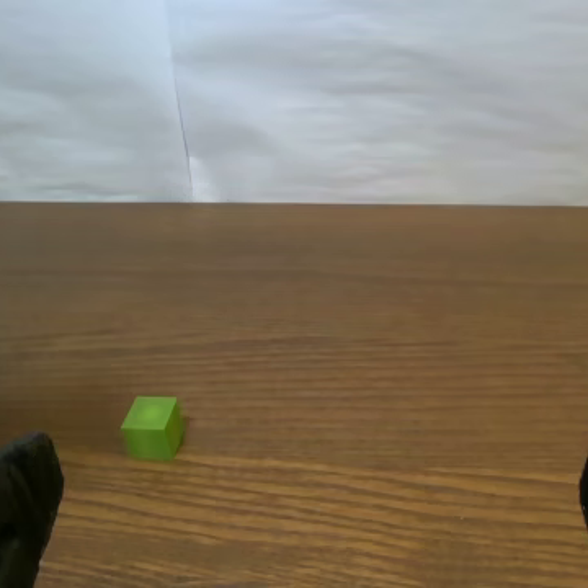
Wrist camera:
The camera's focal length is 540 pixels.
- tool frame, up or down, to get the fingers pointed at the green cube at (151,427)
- Down
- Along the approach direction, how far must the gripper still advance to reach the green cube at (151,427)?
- 0.163 m
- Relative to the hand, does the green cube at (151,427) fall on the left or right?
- Left
